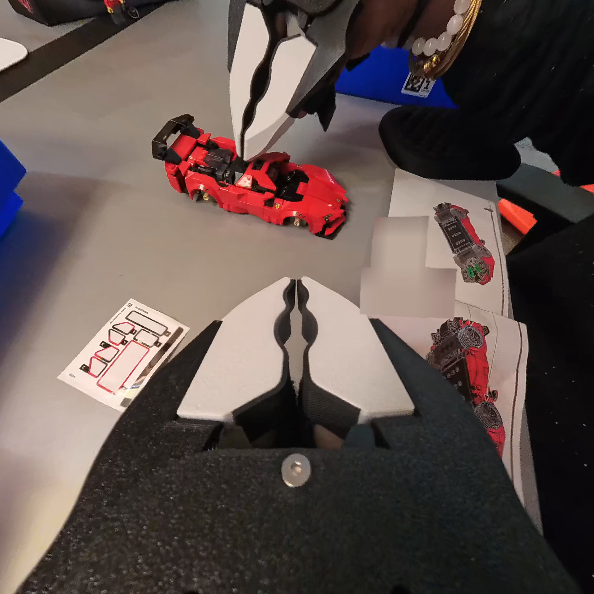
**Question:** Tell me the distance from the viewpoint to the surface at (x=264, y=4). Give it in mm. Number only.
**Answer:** 166

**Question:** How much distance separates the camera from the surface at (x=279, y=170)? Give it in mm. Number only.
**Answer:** 240

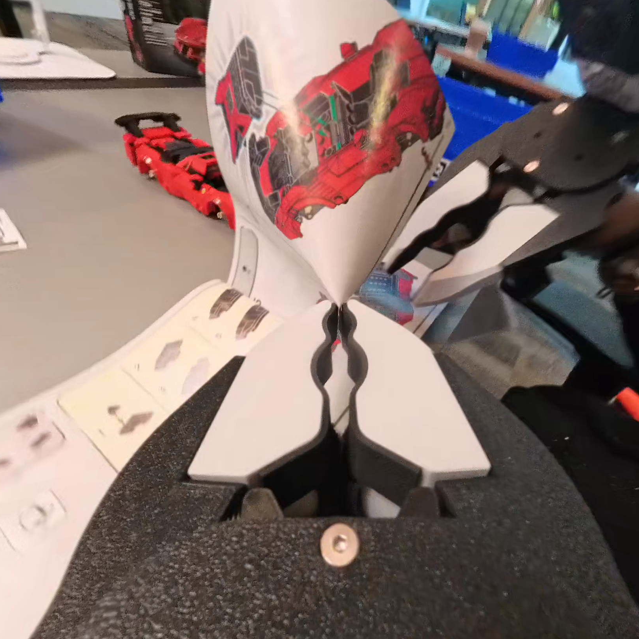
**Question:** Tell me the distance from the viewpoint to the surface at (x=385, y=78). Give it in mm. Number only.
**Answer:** 119

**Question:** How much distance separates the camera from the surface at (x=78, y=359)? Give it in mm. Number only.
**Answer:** 183

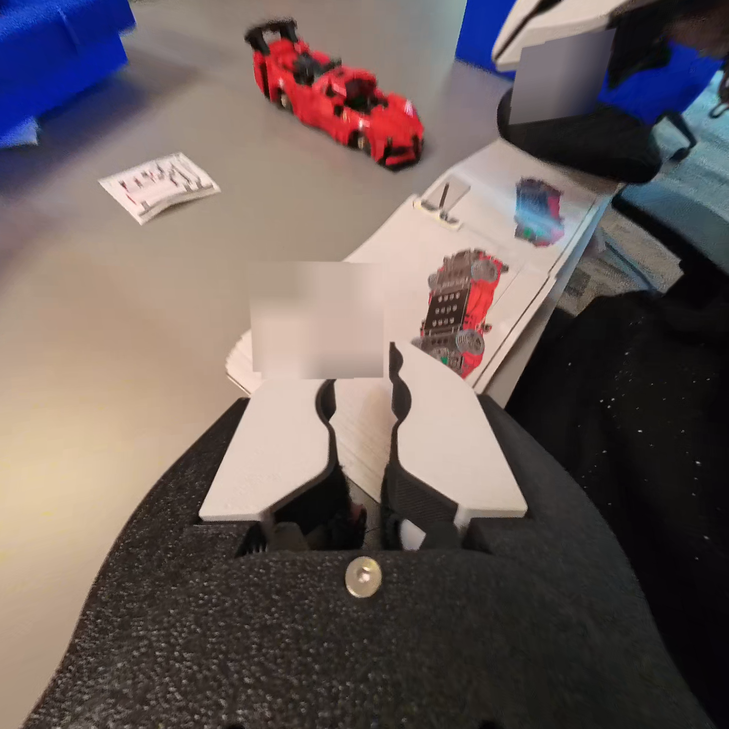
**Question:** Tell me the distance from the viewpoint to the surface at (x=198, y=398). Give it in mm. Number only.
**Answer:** 172

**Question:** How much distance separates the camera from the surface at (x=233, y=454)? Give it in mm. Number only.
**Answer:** 76

